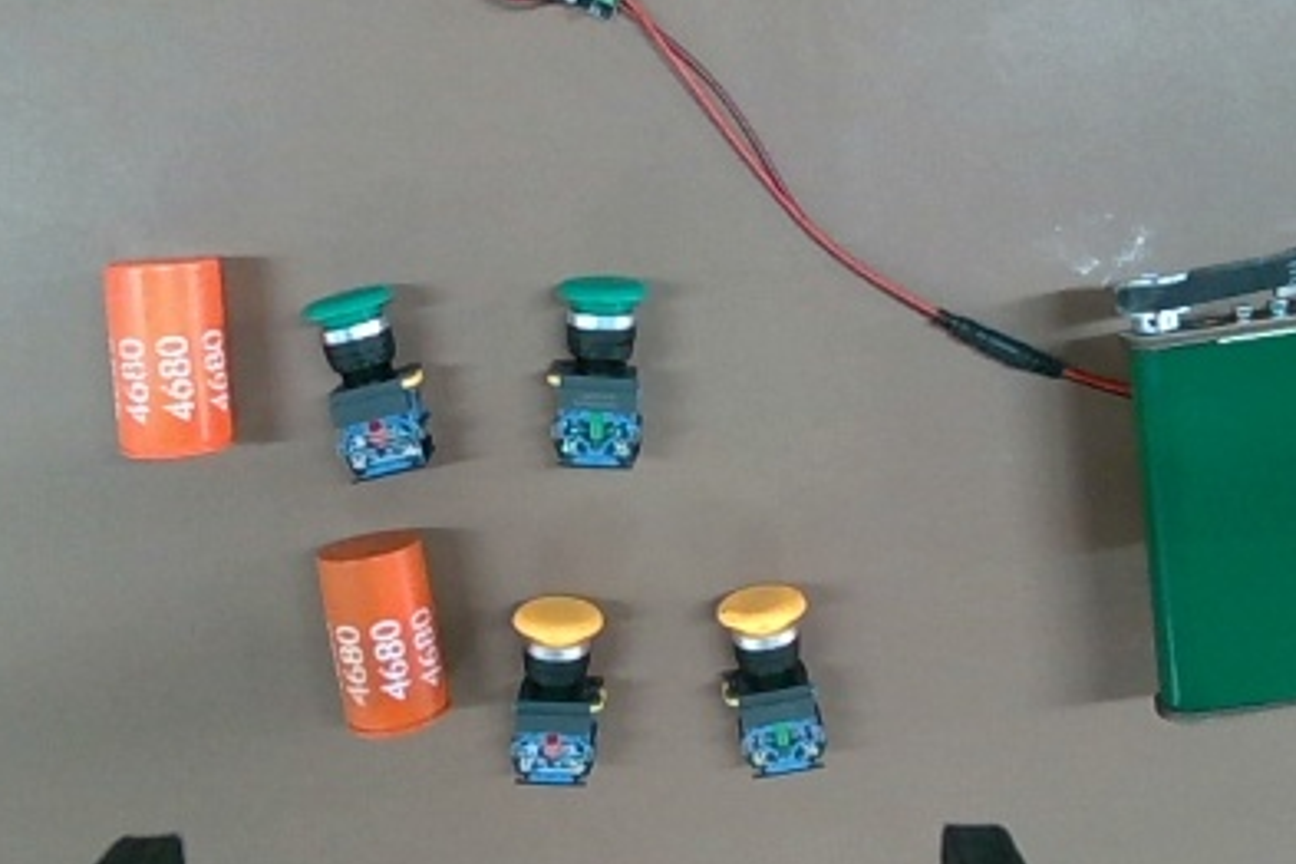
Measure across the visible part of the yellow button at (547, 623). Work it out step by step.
Real span ≈ 3.9 cm
Edges: (512, 623), (601, 623)
Span in pixels = 601 - 512 = 89 px
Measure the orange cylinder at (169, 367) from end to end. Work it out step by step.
Real span ≈ 8.0 cm
Edges: (162, 262), (176, 456)
Span in pixels = √((176 - 162)² + (456 - 262)²) = 195 px
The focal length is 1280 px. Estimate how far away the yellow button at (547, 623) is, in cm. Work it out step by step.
Distance from the camera = focal length × real span / span in pixels = 1280 × 3.9 / 89 = 56.1 cm
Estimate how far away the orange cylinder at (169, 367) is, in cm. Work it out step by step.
Distance from the camera = focal length × real span / span in pixels = 1280 × 8.0 / 195 = 52.5 cm
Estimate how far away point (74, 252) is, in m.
0.56
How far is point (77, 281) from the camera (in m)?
0.56
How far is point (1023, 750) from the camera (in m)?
0.59
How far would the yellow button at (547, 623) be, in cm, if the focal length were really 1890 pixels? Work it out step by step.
Distance from the camera = focal length × real span / span in pixels = 1890 × 3.9 / 89 = 82.8 cm
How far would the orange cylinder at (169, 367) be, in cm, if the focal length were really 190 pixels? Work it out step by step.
Distance from the camera = focal length × real span / span in pixels = 190 × 8.0 / 195 = 7.8 cm
